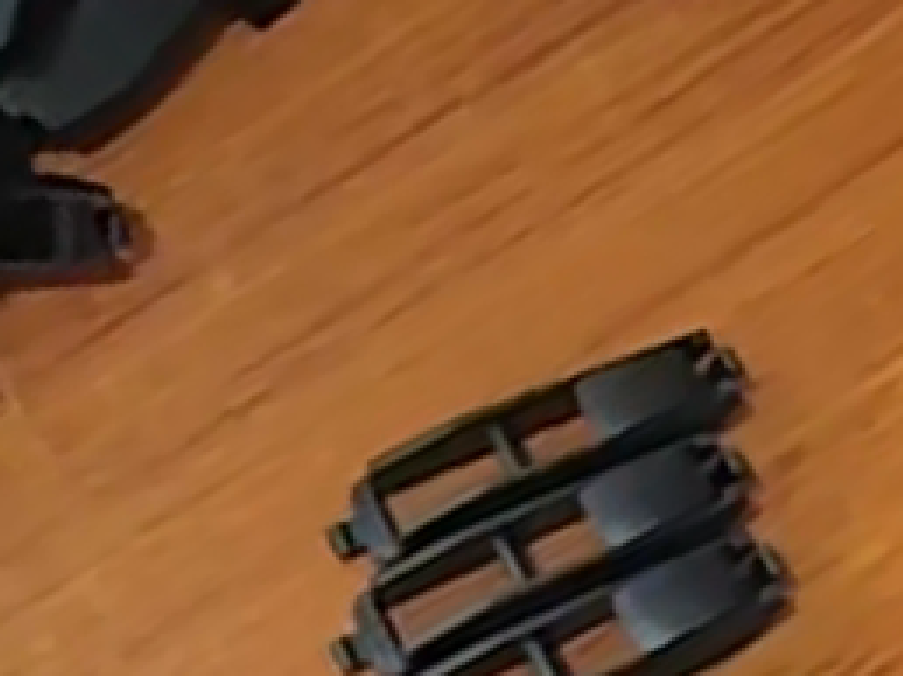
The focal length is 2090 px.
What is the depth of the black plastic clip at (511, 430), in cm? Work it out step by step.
Opposite edges: (330, 529), (740, 361)
Actual size ≈ 7.9 cm
Size in pixels = √((740 − 330)² + (529 − 361)²) = 443 px
Distance = focal length × actual size ÷ size in pixels = 2090 × 7.9 ÷ 443 = 37.3 cm
